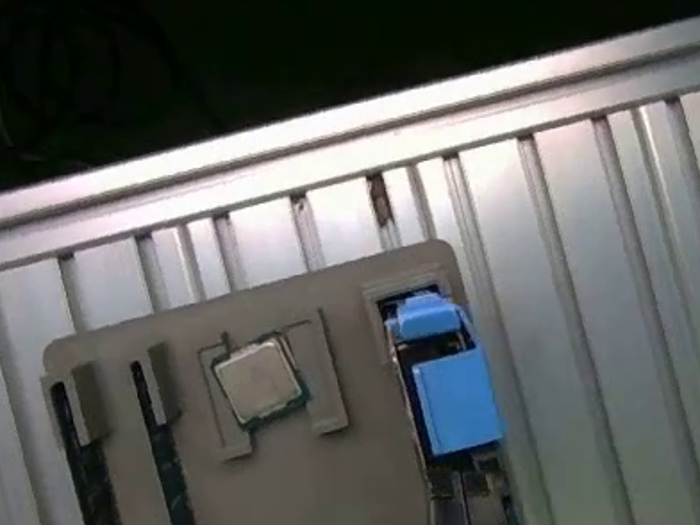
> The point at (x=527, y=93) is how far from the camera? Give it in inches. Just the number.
14.0
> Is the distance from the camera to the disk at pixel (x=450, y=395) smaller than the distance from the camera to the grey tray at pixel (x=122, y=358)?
yep
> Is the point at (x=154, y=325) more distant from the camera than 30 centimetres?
yep
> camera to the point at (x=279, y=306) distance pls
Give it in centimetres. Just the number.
35.2
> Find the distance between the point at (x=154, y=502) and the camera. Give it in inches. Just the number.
14.1
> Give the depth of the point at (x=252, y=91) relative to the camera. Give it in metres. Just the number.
1.168
